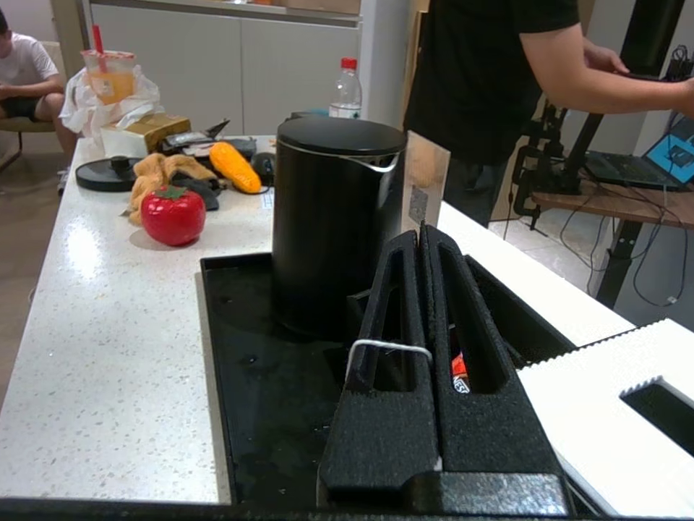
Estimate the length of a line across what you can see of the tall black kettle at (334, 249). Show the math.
Real span ≈ 20.9 cm
Endpoints: (329, 338), (342, 118)
Span in the image = sqrt((342 - 329)^2 + (338 - 118)^2) = 220 px
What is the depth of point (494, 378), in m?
0.085
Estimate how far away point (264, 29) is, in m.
1.856
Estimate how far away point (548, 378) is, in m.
0.194
